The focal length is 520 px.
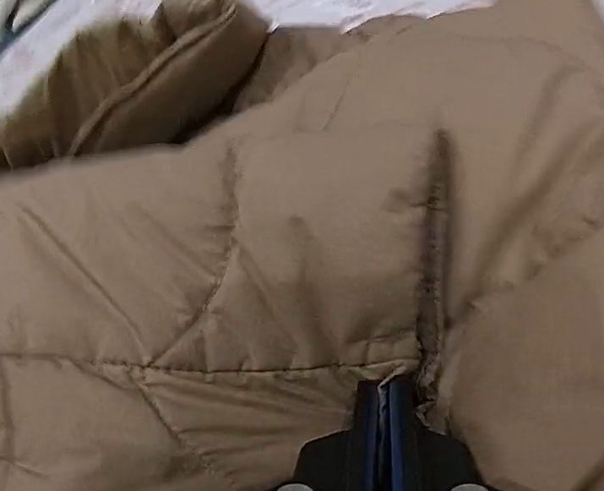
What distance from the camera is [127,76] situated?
10.59 inches

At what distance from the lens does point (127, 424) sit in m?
0.113

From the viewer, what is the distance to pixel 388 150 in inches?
4.69

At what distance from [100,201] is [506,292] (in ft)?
0.365

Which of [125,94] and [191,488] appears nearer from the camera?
[191,488]

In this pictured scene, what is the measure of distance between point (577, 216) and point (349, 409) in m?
0.066

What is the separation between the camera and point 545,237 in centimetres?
10.5

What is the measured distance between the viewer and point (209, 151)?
0.464 ft

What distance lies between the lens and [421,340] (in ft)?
0.372

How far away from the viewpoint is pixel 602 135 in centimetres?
10.4

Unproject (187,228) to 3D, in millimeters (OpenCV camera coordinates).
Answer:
(-29, -4, 130)

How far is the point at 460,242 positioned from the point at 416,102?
42 mm

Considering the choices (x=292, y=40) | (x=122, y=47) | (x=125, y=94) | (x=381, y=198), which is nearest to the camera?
(x=381, y=198)

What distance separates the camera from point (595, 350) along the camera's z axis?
0.085m

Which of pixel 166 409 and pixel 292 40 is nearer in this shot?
pixel 166 409

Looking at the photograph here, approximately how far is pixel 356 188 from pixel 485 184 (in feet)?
0.098

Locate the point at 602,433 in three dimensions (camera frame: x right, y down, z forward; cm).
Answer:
(5.2, 3.4, 7.6)

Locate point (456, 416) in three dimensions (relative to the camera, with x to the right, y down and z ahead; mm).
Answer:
(32, 37, 104)

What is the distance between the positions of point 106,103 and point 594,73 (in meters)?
0.163

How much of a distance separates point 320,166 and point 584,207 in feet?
0.204

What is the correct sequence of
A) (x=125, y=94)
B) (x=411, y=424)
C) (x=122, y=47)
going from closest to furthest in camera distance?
(x=411, y=424) → (x=125, y=94) → (x=122, y=47)

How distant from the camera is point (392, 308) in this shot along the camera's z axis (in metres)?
0.112

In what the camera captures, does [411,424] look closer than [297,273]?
Yes
